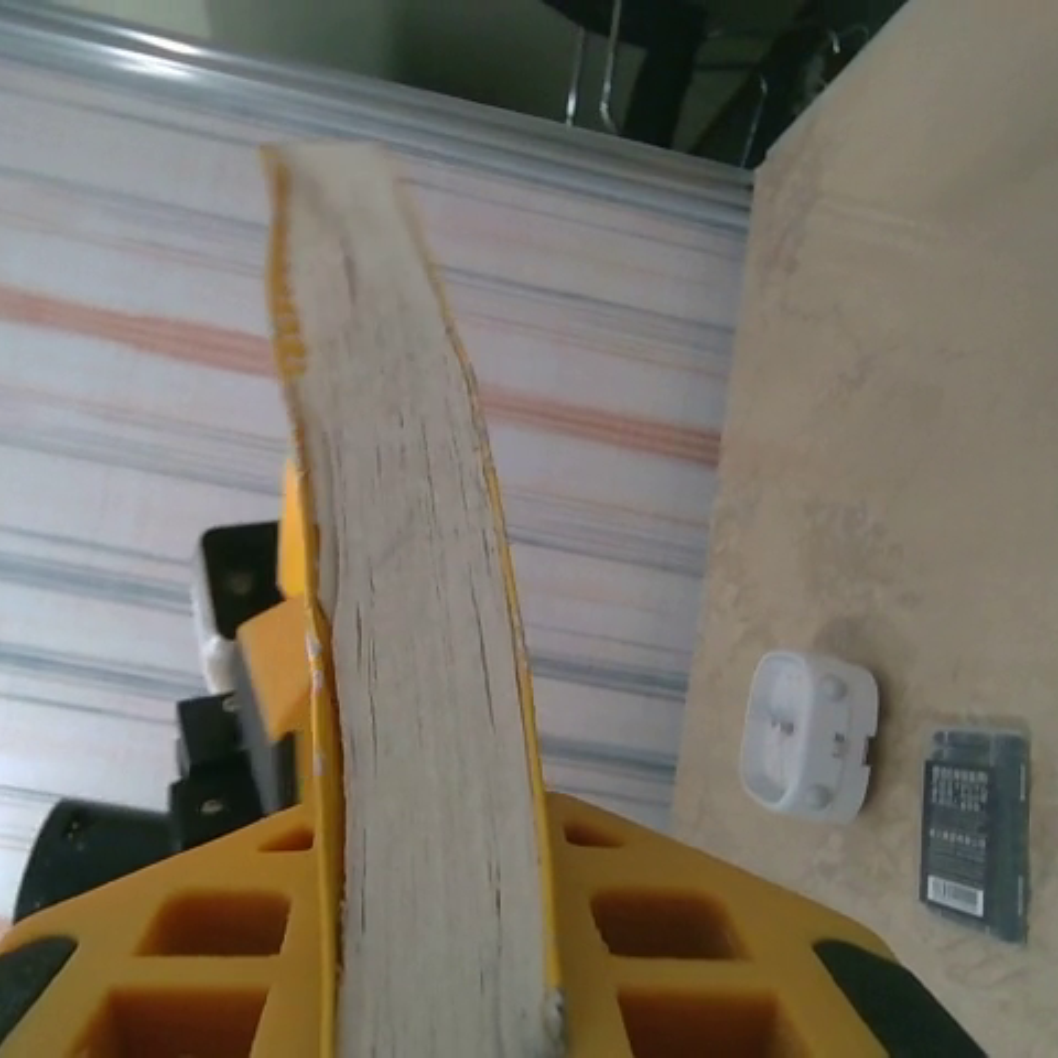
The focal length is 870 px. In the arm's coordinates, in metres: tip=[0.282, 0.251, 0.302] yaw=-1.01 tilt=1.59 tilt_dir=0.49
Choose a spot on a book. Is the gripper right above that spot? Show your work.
Book: pixel (448, 975)
Where the gripper would land: right of the image
Error right in the image ≈ 0.018 m, ignoring height (the point only appears left of the landing spot because of the viewpoint)
Error up in the image ≈ -0.032 m
Image right, in the arm's axes = (cos(yaw), sin(yaw)) = (cos(-1.01), sin(-1.01)) = (0.532, -0.847)
Image up, in the arm's axes = (-sin(yaw), cos(yaw)) = (0.847, 0.532)
Move = error right × image right + error up × image up = 0.018 × (0.532, -0.847) + (-0.032) × (0.847, 0.532) = (-0.018, -0.032) m
Target = tip + move = (0.282, 0.251) + (-0.018, -0.032) = (0.264, 0.219) m
Distance to move = √((-0.018)² + (-0.032)²) = 0.037 m
Lined up (within 0.02 m)? 0.037 ≥ 0.02, so no
